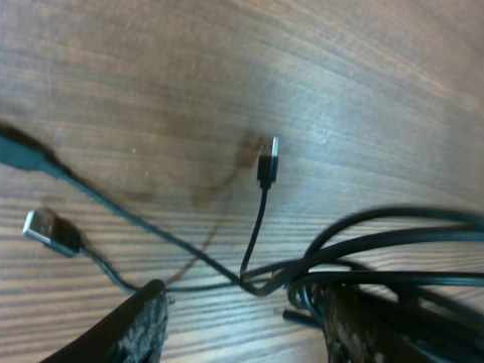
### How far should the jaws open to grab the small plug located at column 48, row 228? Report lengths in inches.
Looks like 0.6 inches.

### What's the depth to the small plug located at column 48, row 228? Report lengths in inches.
Somewhere near 6.5 inches.

